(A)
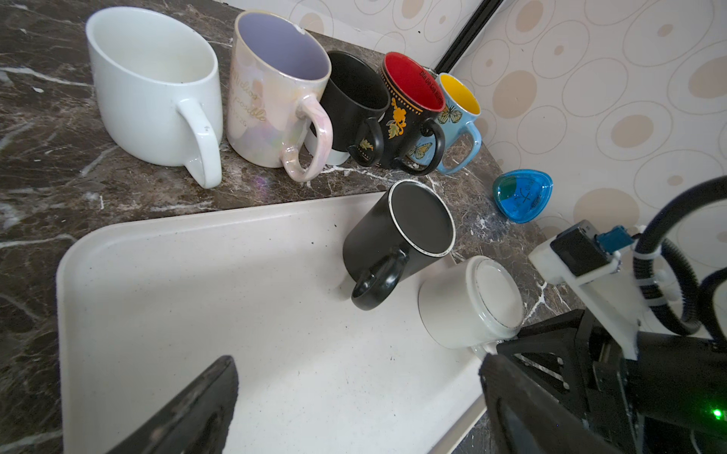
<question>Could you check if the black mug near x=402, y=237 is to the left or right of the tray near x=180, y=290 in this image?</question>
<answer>right</answer>
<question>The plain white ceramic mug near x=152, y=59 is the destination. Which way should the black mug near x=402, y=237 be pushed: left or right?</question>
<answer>left</answer>
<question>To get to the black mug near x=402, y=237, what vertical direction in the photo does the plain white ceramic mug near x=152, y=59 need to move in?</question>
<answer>down</answer>
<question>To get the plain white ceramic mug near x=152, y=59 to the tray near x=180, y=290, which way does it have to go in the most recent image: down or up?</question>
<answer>down</answer>
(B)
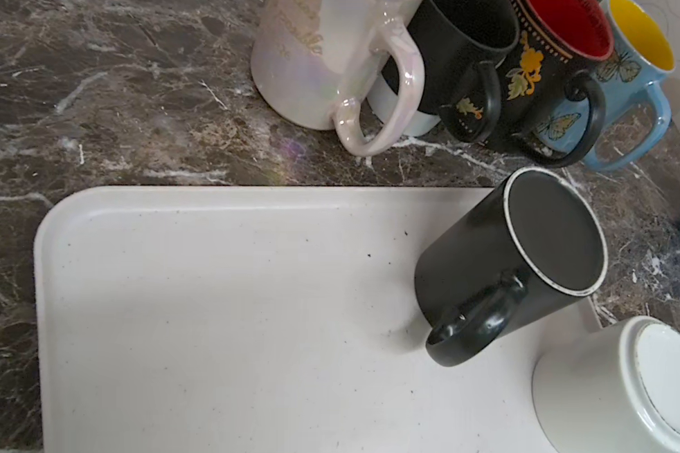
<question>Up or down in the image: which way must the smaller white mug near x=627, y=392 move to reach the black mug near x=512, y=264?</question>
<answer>up</answer>
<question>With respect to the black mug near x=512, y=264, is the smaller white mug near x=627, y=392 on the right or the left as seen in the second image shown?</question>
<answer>right</answer>
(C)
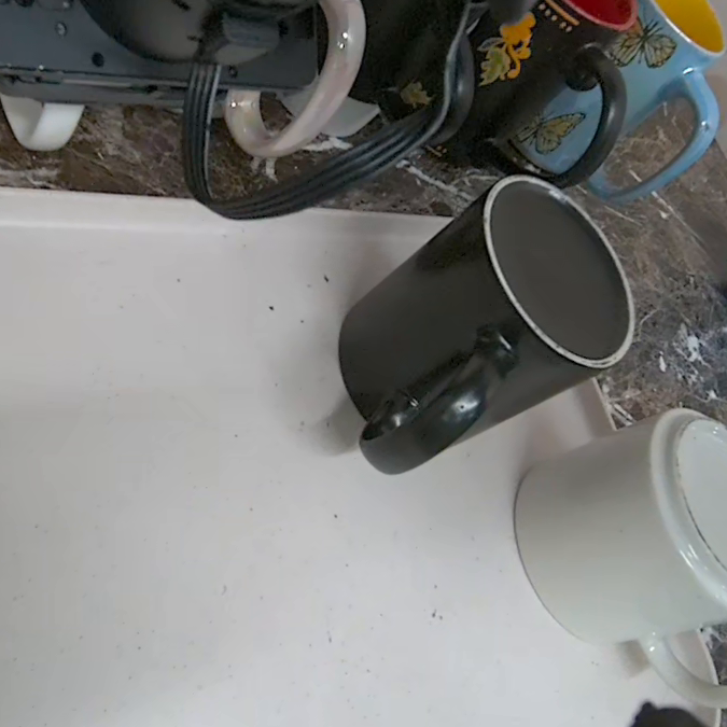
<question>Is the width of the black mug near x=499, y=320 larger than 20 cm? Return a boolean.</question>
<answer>false</answer>
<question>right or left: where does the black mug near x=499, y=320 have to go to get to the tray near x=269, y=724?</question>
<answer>left</answer>
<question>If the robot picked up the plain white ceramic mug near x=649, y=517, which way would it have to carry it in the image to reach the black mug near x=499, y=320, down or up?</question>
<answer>up</answer>
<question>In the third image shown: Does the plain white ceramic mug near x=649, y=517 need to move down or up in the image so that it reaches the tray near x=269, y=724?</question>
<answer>down</answer>
